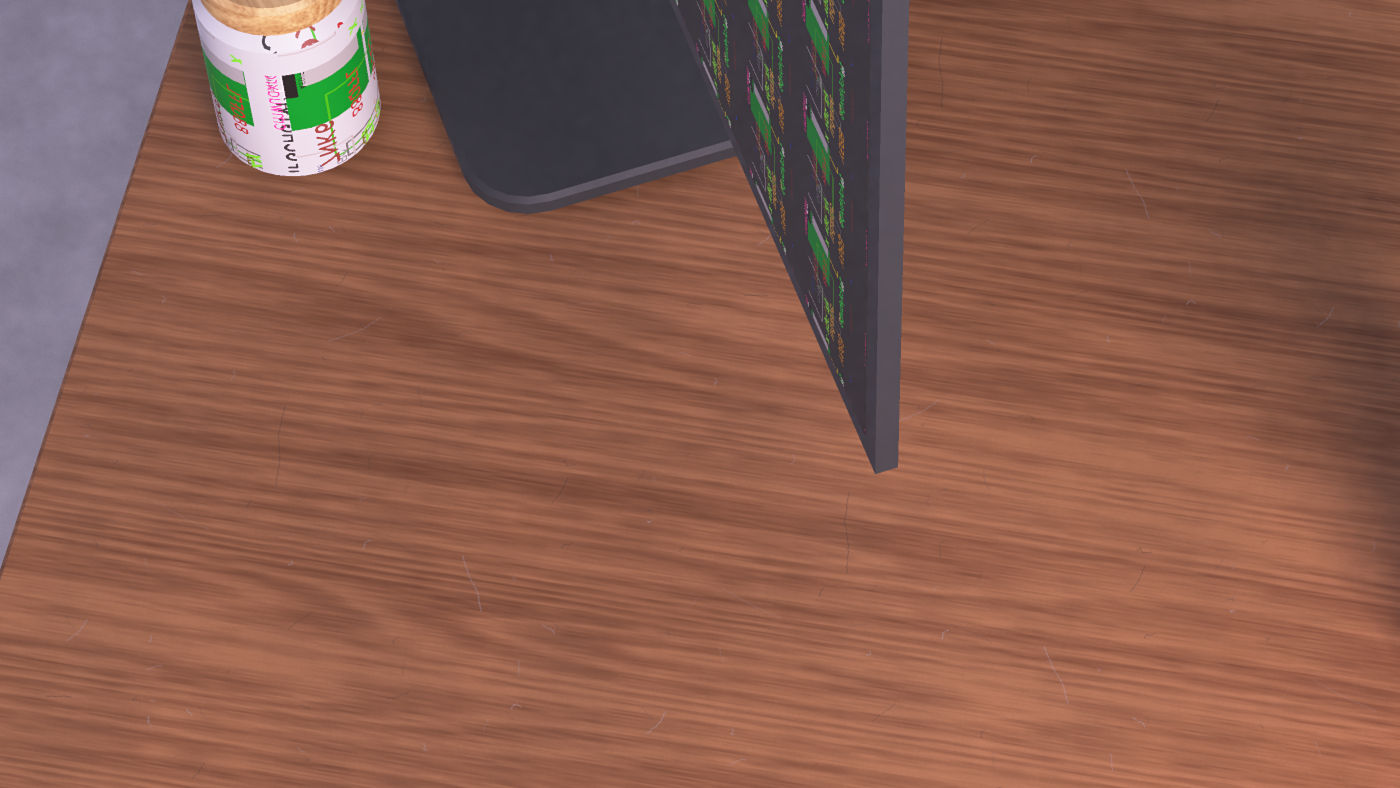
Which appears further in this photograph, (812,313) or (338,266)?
(338,266)

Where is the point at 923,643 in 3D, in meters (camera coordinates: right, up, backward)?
(0.076, -0.085, -1.401)

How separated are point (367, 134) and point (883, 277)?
1.043 ft

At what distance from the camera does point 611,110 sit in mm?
1514

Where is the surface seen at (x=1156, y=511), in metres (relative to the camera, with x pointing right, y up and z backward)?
(0.158, -0.041, -1.426)

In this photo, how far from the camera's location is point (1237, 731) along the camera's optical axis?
137.9 cm

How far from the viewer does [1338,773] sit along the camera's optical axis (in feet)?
4.493

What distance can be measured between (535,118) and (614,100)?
30 mm

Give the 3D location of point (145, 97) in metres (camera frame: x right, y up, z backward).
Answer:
(-0.358, 0.191, -2.659)

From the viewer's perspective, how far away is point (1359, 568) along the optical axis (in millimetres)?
1412

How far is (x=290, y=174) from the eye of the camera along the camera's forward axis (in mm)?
1506

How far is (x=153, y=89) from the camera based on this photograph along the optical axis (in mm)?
2663

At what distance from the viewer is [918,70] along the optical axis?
1.533 meters

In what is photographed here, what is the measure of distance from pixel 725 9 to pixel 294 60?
17.6 centimetres

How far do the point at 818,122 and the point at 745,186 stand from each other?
0.237 metres

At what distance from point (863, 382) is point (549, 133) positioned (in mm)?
235

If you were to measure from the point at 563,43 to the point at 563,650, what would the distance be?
9.95 inches

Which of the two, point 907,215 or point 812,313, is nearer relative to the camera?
point 812,313

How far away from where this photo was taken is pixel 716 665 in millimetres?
1398

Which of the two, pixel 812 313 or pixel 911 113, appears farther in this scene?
pixel 911 113

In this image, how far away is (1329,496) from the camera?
1.428 m
